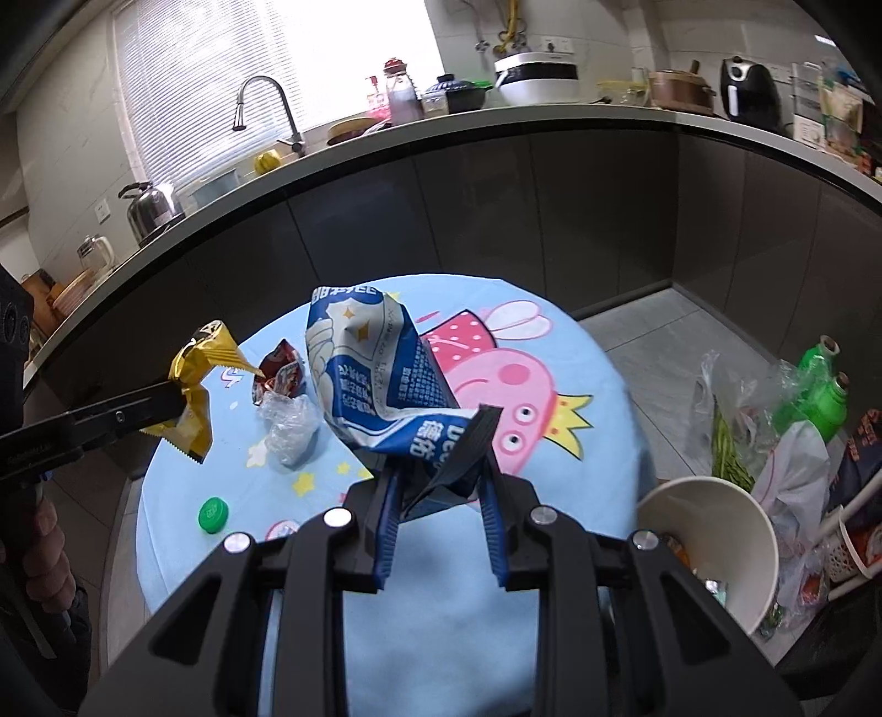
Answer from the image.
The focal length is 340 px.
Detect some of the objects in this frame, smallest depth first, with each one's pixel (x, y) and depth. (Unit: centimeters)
- green bottle cap: [213, 514], 23.7 cm
- white plastic bag: [294, 421], 27.3 cm
- dark red wrapper: [282, 369], 29.6 cm

